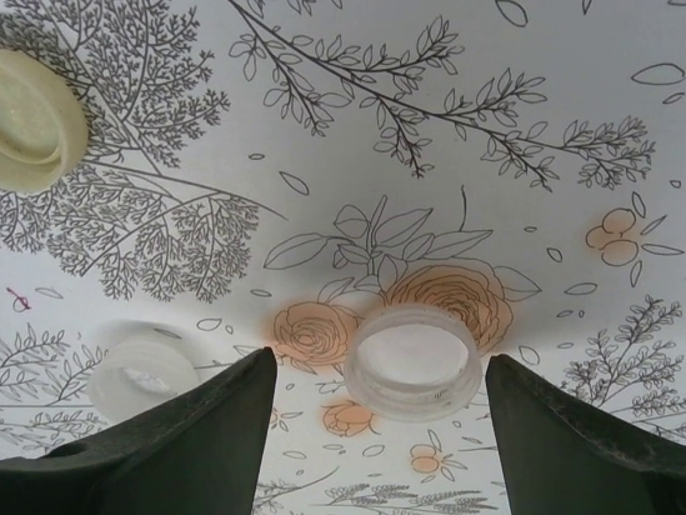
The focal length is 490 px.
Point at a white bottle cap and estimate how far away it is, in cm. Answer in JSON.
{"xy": [411, 360], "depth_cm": 15.9}
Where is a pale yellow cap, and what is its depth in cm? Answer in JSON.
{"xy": [26, 119], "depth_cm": 11.8}
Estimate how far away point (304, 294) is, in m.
0.146
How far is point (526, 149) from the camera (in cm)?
11.9
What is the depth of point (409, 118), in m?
0.115
